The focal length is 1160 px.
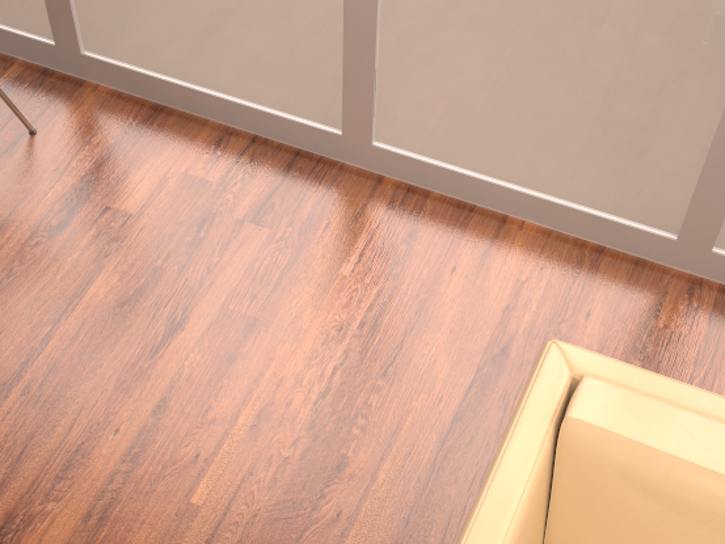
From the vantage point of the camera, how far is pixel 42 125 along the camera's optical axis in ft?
12.2

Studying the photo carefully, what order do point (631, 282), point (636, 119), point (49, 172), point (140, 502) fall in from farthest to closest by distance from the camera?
1. point (49, 172)
2. point (631, 282)
3. point (636, 119)
4. point (140, 502)

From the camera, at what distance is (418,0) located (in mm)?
3066

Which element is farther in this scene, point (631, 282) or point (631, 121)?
point (631, 282)

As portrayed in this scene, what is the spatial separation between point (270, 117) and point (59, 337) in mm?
963

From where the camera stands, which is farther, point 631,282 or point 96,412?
point 631,282

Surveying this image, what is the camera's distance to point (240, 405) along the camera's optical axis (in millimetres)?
3032

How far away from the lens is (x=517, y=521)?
196 centimetres

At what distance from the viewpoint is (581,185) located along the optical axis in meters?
3.29

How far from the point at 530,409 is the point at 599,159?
128 centimetres

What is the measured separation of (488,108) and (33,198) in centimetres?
139

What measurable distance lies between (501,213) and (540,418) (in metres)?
1.49

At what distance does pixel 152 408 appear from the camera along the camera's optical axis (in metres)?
3.02

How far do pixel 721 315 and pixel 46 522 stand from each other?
6.25 ft

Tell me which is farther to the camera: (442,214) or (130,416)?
(442,214)

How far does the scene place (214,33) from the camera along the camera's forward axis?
3.45 m

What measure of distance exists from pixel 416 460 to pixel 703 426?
1.02 meters

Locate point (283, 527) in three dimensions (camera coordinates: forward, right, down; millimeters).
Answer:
(2803, -193, 628)

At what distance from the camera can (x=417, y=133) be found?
340 centimetres

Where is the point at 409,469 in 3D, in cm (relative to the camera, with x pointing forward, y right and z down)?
(292, 12, 50)

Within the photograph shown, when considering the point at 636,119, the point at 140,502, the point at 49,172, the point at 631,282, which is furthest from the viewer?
the point at 49,172

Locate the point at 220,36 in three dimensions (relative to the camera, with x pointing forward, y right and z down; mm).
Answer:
(3449, -418, -692)

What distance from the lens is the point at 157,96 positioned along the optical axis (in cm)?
374
